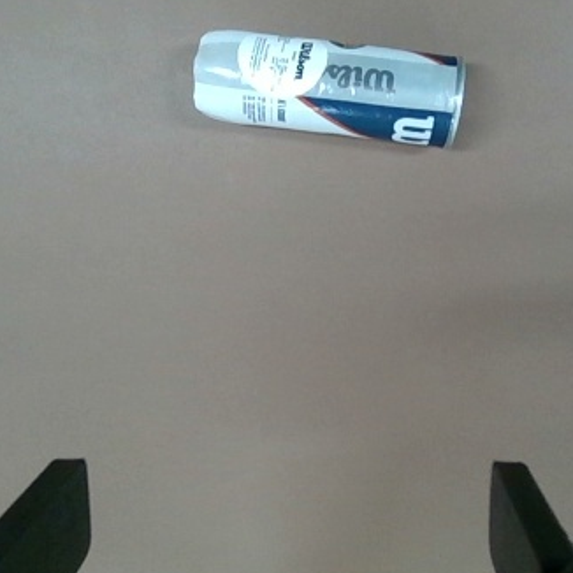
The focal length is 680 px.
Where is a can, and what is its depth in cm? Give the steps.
Pixel: (317, 85)
Opposite edges: (193, 70), (462, 103)
Apparent span = √((462 − 193)² + (103 − 70)²) = 271 px
Physical span ≈ 21.1 cm
Distance from the camera = focal length × physical span / apparent span = 680 × 21.1 / 271 = 52.9 cm
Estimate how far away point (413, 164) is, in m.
0.61
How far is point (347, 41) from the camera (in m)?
0.59
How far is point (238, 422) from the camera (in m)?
0.65
